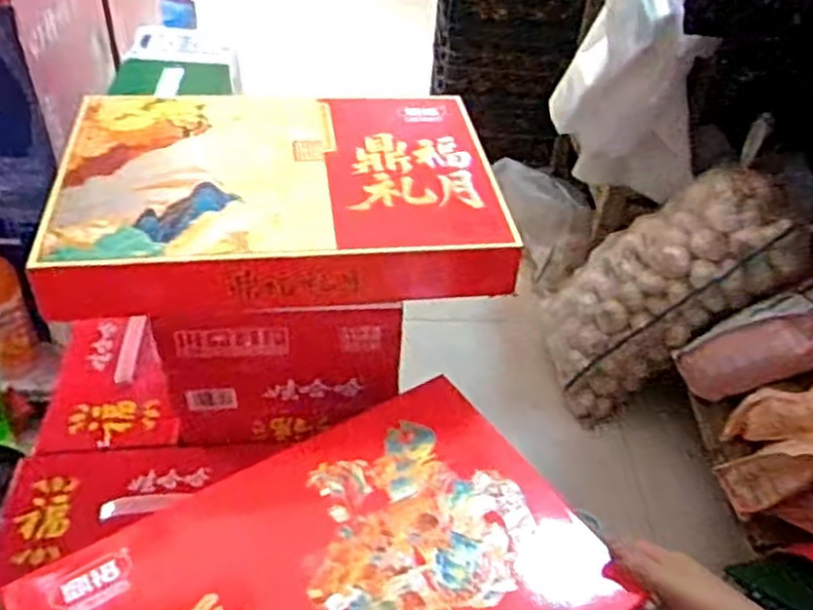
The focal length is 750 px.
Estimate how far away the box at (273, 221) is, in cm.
67.5
